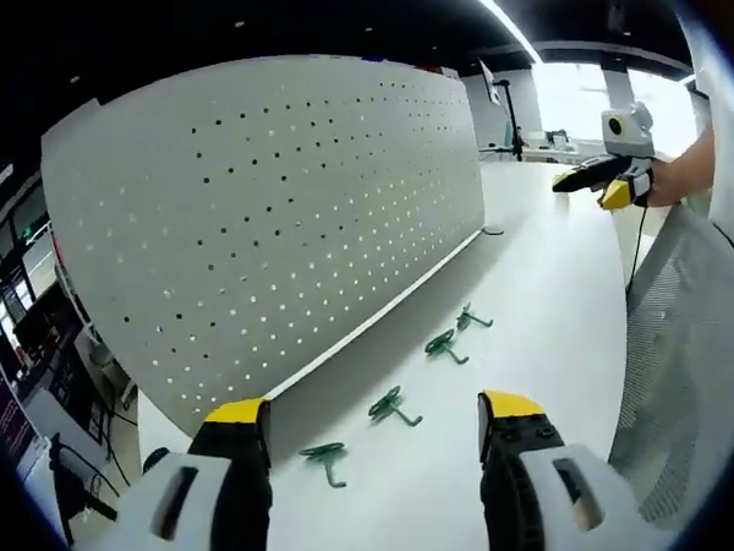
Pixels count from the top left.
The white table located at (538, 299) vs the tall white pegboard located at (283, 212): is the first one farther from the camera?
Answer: Yep
